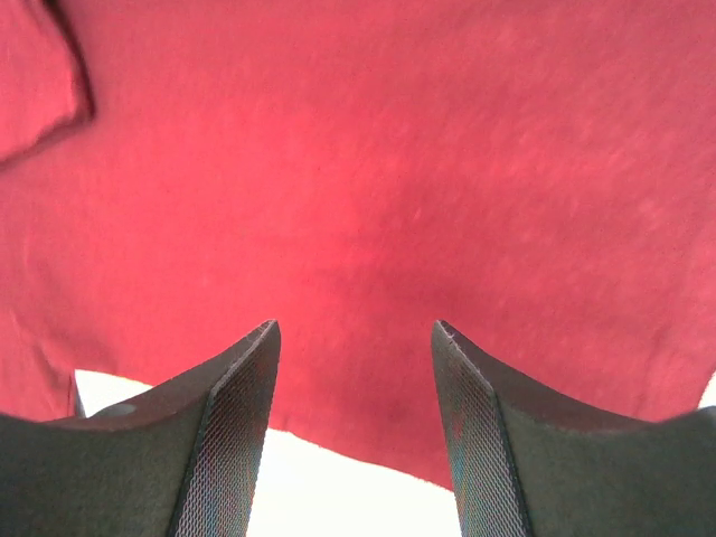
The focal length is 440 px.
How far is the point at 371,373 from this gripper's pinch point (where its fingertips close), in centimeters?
9.5

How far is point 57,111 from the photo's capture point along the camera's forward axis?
10.40 inches

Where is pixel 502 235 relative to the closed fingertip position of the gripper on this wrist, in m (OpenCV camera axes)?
(0.068, -0.037, 0.054)

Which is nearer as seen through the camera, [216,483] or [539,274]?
[216,483]

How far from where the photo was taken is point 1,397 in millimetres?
334

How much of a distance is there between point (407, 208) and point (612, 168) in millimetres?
90

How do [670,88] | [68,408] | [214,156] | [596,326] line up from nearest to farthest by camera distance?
1. [670,88]
2. [596,326]
3. [214,156]
4. [68,408]

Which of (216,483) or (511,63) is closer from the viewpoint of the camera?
(216,483)

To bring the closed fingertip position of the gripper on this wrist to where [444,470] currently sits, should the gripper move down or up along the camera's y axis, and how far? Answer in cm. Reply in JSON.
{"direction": "down", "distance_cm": 8.7}

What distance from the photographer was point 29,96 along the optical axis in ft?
0.878

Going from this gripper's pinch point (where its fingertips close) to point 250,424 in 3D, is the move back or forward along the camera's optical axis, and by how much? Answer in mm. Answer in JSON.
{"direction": "back", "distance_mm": 40}

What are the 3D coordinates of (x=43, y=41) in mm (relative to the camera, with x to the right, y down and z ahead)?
(-186, -137, 257)

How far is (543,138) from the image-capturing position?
190 mm

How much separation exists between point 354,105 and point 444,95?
43 millimetres

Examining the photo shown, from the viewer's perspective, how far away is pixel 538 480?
0.061 meters

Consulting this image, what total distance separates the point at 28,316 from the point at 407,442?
277mm

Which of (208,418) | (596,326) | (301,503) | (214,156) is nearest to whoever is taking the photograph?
(208,418)

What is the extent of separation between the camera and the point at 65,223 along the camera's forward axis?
0.280 meters

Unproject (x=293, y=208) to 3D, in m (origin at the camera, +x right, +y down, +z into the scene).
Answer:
(-0.034, -0.034, 0.231)

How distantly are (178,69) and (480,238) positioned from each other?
0.600 feet

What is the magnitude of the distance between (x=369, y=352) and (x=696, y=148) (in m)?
0.171

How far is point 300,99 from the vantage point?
0.219 m

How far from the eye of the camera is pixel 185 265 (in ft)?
0.852

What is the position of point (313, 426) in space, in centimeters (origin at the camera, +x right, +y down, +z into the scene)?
(-2.6, 8.9, 25.6)

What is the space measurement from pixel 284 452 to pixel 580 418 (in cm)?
22.9

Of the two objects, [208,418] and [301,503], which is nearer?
[208,418]

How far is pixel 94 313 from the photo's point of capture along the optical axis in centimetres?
28.9
